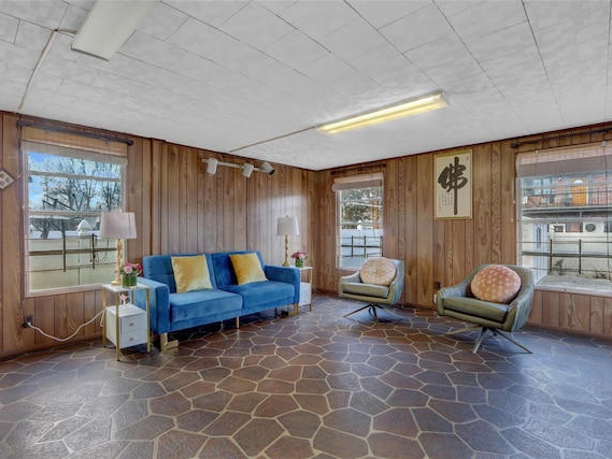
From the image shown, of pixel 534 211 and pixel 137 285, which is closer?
pixel 137 285

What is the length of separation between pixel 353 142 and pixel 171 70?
2.65 meters

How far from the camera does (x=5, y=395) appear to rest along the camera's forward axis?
2503mm

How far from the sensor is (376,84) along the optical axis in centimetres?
278

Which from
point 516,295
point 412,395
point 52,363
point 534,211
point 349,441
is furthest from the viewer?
point 534,211

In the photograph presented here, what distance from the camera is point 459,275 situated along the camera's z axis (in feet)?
16.0

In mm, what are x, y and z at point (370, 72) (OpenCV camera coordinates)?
(493, -1201, 2564)

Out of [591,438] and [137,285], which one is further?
[137,285]

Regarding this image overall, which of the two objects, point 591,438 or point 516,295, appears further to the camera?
point 516,295

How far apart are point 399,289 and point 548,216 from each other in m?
2.07

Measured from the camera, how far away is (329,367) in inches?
121

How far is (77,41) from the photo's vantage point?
2.02 meters

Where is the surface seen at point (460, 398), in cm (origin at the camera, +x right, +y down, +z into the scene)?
(116, 126, 252)

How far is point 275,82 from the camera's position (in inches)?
106

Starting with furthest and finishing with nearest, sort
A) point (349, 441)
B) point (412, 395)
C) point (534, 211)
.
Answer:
point (534, 211), point (412, 395), point (349, 441)

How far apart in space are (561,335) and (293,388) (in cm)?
333

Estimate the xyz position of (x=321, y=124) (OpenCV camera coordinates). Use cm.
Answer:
(17, -119, 377)

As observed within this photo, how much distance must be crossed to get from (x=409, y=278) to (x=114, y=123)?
15.1ft

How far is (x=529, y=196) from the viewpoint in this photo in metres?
4.43

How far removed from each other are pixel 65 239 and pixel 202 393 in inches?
107

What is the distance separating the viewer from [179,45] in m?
2.14

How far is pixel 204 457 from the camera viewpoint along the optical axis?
1.85 metres

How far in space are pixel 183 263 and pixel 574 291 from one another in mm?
4722
